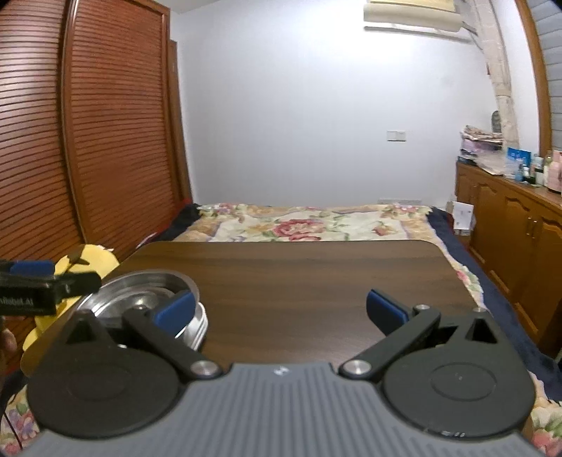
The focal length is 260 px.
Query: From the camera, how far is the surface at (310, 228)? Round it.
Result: It's about 134 centimetres away.
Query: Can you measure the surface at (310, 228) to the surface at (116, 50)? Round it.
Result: That's roughly 135 centimetres.
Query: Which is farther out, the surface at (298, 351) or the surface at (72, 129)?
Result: That would be the surface at (72, 129).
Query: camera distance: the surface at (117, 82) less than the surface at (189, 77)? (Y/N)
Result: Y
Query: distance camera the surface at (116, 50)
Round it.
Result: It's roughly 80 centimetres from the lens.
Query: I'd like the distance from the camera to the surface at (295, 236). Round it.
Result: Approximately 126 centimetres.
